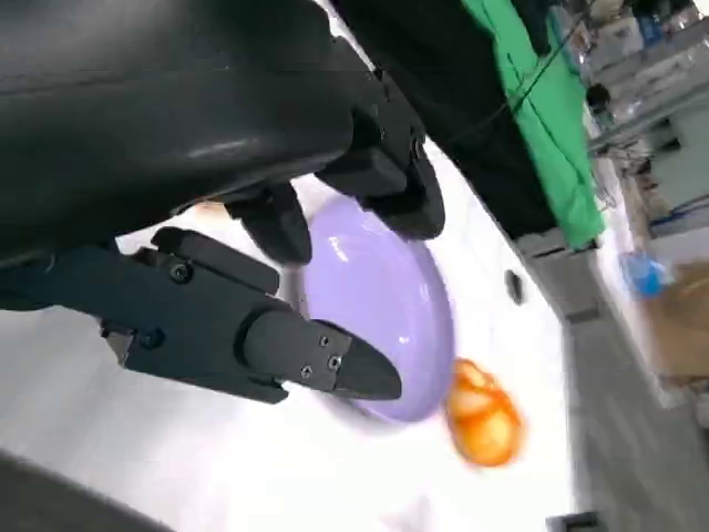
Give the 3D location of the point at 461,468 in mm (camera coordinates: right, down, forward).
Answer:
(89, 178, 383)

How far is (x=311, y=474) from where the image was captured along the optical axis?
0.895ft

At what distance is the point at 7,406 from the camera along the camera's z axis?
0.591 feet

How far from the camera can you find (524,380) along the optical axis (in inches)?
21.35

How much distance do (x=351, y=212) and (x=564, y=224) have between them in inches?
23.32

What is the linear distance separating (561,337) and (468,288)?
0.907ft

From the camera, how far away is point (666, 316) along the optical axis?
1142mm

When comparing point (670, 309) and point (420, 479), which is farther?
point (670, 309)

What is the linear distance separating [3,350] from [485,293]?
48.2 centimetres

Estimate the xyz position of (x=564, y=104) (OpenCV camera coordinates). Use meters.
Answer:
(0.434, -0.349, 0.922)

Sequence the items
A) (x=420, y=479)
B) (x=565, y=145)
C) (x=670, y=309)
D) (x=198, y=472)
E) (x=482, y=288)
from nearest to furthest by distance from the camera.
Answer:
(x=198, y=472) → (x=420, y=479) → (x=482, y=288) → (x=565, y=145) → (x=670, y=309)

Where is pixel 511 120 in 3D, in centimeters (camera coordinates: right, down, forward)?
(26.1, -25.7, 75.3)

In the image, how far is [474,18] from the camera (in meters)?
0.68

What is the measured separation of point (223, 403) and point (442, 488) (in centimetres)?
20.8

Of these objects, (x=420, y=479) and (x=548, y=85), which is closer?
(x=420, y=479)

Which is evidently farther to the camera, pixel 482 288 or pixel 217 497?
pixel 482 288

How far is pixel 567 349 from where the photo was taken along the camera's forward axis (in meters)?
0.70

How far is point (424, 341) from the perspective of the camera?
1.348 feet

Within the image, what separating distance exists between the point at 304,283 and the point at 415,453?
16.4cm

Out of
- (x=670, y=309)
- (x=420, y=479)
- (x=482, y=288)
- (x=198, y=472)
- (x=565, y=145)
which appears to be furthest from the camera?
(x=670, y=309)

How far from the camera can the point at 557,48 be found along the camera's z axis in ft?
3.57

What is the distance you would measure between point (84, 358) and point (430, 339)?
0.29 metres

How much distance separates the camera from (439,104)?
75.7 cm
